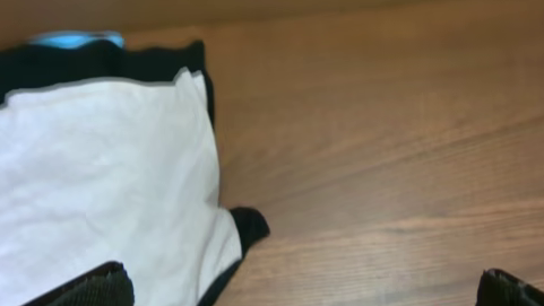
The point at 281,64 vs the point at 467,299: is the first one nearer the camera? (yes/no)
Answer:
no
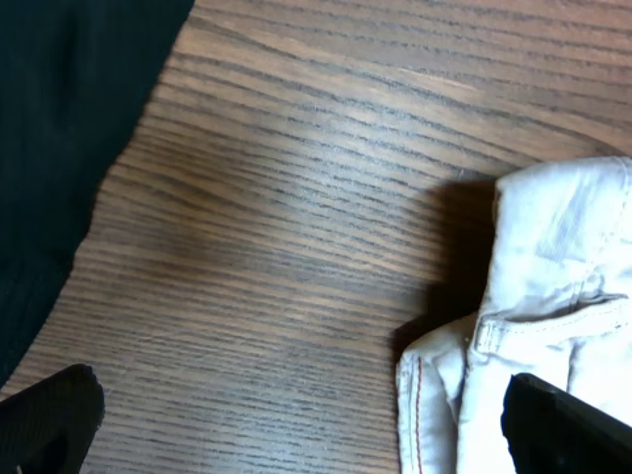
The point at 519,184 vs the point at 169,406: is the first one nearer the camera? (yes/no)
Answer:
yes
